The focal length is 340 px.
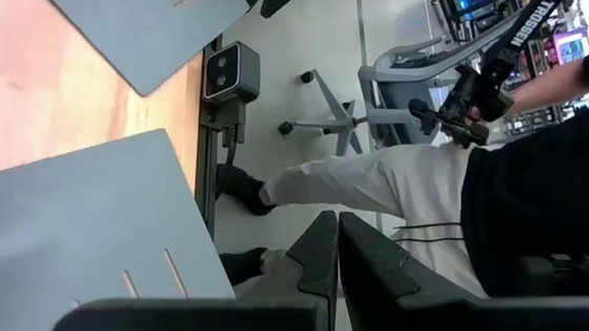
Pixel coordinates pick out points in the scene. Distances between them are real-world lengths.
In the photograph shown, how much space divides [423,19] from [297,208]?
3.290 m

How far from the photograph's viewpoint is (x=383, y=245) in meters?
0.080

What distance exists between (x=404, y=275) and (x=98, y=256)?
0.728 ft

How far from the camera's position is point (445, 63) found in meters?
1.291

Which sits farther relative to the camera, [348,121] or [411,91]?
[348,121]

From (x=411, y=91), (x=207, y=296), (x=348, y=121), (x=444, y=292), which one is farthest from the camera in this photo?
(x=348, y=121)

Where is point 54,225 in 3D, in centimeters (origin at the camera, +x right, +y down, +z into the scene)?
(-14.6, 3.6, 21.0)

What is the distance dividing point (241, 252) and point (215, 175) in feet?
3.557

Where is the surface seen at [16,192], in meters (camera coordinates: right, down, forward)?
(-0.160, 0.016, 0.200)

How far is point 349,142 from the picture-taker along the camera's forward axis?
1.916m

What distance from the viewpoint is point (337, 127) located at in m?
1.769

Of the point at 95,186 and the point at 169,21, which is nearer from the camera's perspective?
the point at 95,186

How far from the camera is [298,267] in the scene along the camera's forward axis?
6.9 centimetres

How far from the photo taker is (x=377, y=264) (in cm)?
6.9

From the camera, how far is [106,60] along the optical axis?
25.5 cm

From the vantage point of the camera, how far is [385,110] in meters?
1.397

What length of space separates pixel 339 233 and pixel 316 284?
0.097ft

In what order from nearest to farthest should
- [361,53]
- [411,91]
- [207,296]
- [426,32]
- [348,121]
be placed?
1. [207,296]
2. [411,91]
3. [348,121]
4. [361,53]
5. [426,32]

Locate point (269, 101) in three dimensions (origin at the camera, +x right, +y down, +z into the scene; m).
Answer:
(-0.116, -0.302, 1.625)

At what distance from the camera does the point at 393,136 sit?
1505 mm

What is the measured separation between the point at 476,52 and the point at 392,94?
1.128ft

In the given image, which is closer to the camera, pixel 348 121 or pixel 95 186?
pixel 95 186
